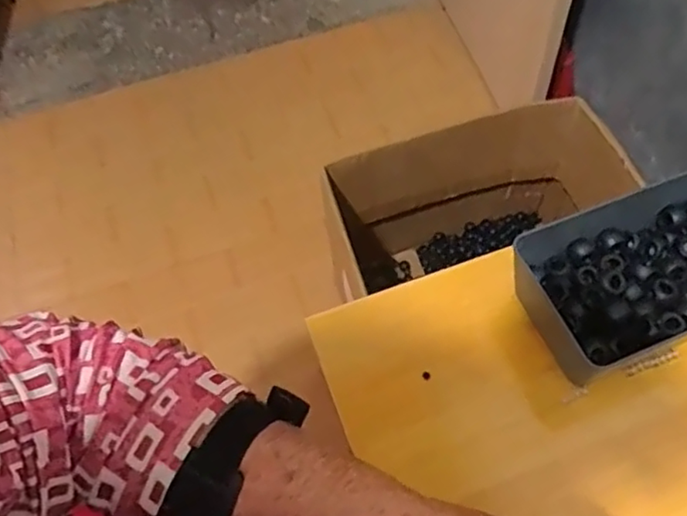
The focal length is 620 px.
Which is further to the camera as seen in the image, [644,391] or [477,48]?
[477,48]

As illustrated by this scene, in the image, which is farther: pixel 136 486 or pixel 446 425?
pixel 446 425

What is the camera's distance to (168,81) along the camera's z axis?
1191 mm

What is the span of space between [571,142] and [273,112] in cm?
57.0

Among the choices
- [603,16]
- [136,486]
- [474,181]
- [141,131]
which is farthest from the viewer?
[141,131]

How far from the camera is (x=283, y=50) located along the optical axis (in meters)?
1.241

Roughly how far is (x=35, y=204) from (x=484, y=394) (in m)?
0.917

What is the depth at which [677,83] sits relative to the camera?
2.863ft

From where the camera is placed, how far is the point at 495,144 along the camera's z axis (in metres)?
0.816

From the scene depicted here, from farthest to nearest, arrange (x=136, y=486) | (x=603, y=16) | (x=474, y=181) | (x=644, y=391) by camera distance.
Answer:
(x=603, y=16) → (x=474, y=181) → (x=644, y=391) → (x=136, y=486)

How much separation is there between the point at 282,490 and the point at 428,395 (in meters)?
0.120

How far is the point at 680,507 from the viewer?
1.061 feet

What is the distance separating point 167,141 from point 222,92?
153mm

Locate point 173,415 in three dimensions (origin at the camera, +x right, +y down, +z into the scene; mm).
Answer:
(-80, 74, 297)

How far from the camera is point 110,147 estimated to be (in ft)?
3.545

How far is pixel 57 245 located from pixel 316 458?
0.895 m

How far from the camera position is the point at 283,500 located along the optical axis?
277 mm

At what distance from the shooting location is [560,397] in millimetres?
355

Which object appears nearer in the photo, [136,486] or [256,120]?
[136,486]

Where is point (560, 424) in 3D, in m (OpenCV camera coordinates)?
(0.124, 0.094, 0.349)

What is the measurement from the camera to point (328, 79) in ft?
4.031

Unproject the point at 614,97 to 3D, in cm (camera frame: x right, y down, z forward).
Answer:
(45.6, -27.0, 102.3)
